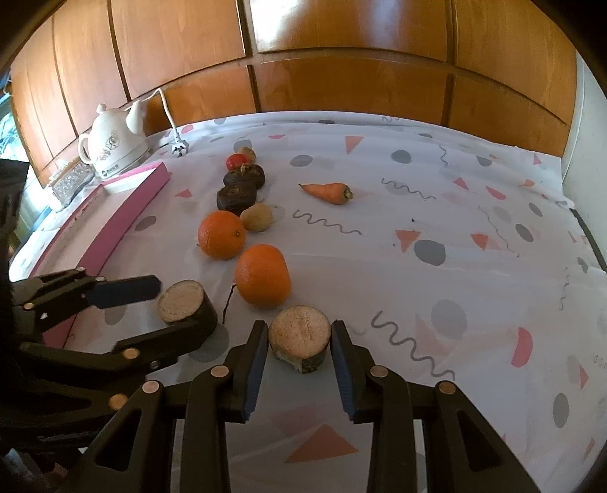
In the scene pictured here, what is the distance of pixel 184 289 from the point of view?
137mm

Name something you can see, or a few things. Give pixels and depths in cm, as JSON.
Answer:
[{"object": "kiwi", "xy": [257, 217], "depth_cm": 19.7}, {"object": "white kettle", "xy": [114, 146], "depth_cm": 33.4}]

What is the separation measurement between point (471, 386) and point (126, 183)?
50.5 cm

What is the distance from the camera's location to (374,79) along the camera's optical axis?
1.026 ft

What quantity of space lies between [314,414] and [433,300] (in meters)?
0.11

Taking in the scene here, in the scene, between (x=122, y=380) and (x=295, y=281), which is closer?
(x=122, y=380)

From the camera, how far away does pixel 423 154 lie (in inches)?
10.34

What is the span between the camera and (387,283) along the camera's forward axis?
0.16 meters

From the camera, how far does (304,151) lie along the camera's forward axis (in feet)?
0.98

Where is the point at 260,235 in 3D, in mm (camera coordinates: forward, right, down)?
(203, -33, -26)

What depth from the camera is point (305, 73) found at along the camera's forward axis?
332 millimetres

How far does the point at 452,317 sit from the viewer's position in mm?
133

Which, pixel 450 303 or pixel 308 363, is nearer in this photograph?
pixel 308 363

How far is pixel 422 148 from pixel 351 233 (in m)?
0.20

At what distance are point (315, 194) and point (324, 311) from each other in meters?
0.13

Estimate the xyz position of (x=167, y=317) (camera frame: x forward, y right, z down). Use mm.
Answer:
(122, -78, 32)

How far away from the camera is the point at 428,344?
0.409 feet

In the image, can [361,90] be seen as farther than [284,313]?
Yes
